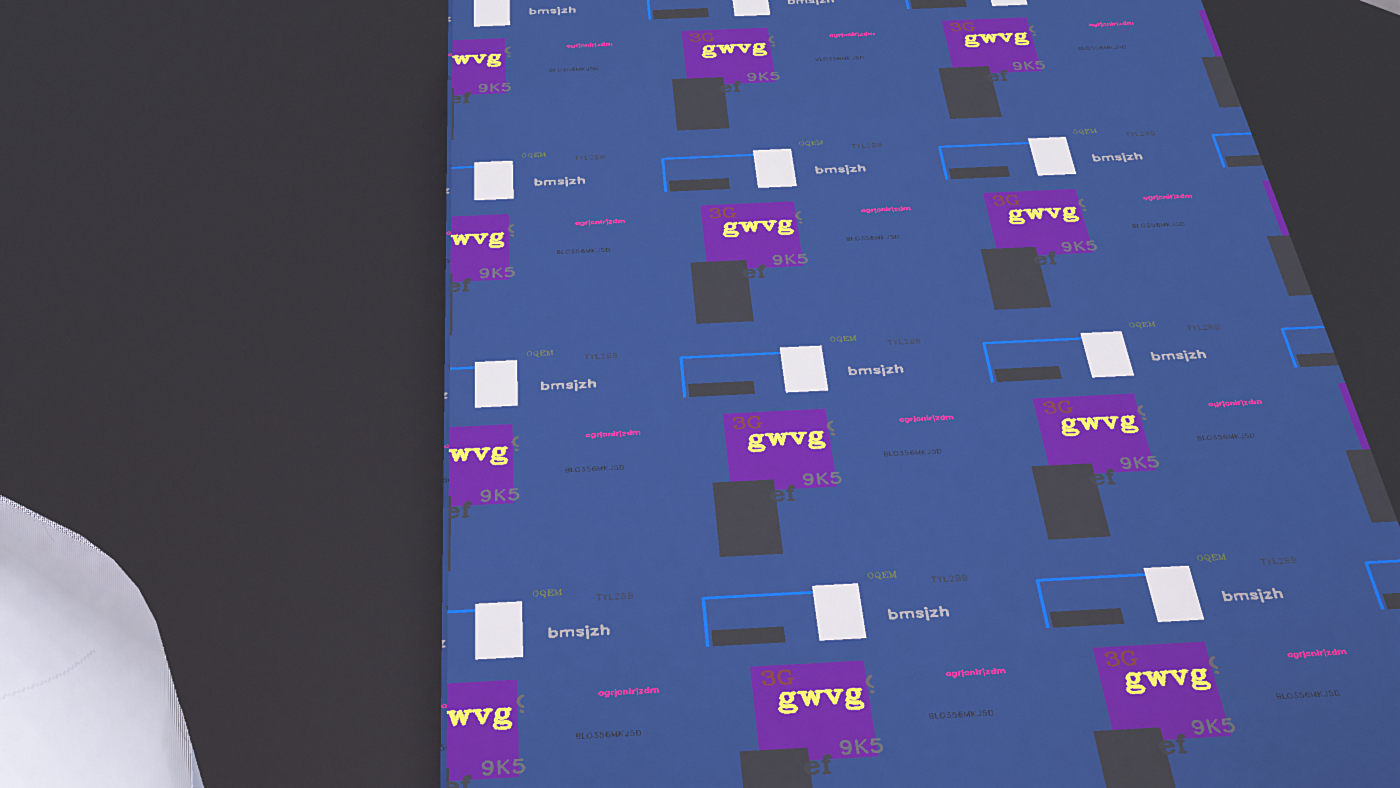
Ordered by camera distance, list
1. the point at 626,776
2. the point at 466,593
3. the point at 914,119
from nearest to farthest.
1. the point at 626,776
2. the point at 466,593
3. the point at 914,119

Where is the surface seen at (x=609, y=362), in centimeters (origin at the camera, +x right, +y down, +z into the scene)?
(-1.6, -0.6, 40.2)

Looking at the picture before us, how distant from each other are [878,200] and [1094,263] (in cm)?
4.4

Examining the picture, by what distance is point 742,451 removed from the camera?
1.269 feet

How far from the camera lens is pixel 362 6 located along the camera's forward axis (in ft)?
1.68

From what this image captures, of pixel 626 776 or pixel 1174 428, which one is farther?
pixel 1174 428

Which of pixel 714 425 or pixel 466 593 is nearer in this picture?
pixel 466 593

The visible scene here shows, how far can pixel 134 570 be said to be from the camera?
0.40m

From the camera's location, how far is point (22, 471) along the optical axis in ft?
1.35

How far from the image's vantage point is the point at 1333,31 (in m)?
0.51

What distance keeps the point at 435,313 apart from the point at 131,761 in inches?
8.68

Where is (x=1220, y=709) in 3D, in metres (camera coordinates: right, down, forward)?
(0.082, 0.050, 0.350)

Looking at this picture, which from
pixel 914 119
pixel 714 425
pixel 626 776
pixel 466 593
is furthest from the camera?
pixel 914 119

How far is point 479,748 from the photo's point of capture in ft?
1.13

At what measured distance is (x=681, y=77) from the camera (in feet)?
1.50

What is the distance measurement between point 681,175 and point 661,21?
5.0 centimetres

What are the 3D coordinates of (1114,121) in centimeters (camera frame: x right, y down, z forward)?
(8.4, -5.5, 44.9)

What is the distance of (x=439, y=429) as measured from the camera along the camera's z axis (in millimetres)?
420

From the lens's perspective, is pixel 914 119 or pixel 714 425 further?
pixel 914 119

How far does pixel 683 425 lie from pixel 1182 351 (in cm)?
9.3

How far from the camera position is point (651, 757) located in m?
0.34

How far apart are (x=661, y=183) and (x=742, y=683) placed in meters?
0.12

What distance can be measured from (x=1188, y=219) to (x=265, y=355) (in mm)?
182
